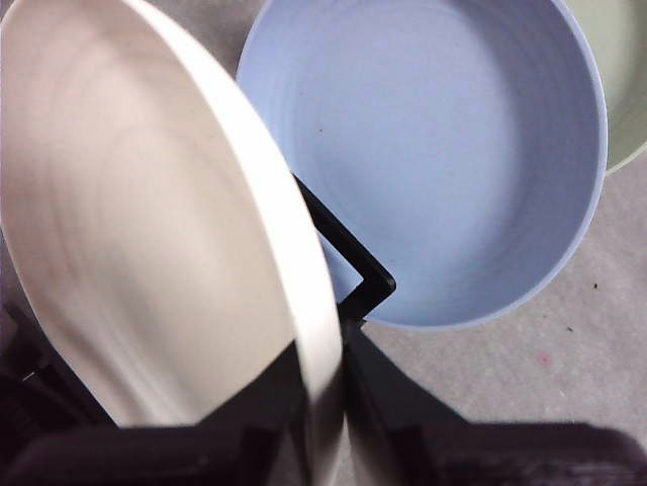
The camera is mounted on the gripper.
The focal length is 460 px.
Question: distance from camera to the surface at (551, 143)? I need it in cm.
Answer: 19.4cm.

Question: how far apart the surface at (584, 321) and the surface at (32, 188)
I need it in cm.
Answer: 37.9cm.

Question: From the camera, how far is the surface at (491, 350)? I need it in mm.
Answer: 332mm.

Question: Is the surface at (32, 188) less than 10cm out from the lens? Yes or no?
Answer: No.

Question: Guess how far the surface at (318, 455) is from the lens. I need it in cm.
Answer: 10.2cm.

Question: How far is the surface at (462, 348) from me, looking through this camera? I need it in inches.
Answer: 12.8in.

